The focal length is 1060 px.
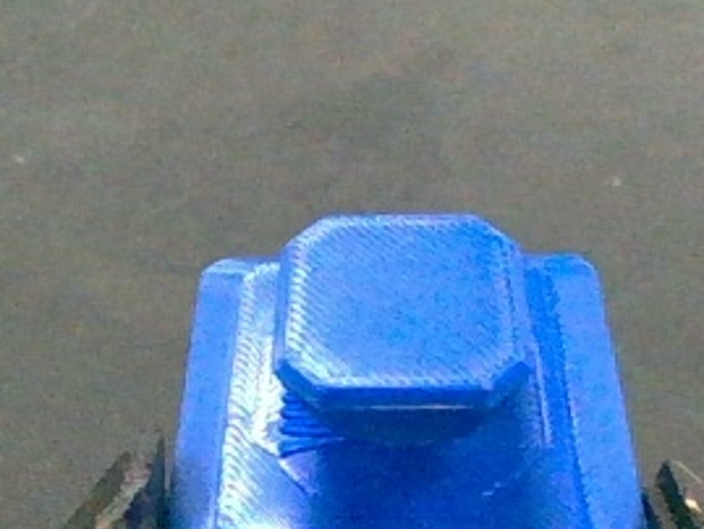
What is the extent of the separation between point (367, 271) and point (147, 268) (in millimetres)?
358

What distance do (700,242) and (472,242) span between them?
0.398 meters

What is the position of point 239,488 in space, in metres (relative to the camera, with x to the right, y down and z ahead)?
(-0.010, 0.019, 0.089)

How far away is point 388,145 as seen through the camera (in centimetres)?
52.8

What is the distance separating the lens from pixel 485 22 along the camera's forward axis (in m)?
0.660

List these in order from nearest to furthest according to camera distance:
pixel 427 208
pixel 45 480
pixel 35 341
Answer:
1. pixel 45 480
2. pixel 35 341
3. pixel 427 208

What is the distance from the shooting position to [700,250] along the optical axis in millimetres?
459

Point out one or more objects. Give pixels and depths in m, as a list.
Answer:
- raised octagonal cap (401,307): 0.087 m

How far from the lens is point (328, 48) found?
0.621 m

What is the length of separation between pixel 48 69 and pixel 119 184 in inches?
5.53

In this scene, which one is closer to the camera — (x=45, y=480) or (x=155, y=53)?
(x=45, y=480)

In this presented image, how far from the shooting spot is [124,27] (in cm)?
64.1

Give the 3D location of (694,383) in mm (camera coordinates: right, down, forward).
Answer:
(124, 43, 387)

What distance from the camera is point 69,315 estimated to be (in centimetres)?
41.1

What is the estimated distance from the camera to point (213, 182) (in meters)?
0.495

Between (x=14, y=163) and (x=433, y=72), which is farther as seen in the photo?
(x=433, y=72)

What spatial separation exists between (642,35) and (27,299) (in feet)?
1.360

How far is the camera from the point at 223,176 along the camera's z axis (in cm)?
50.0
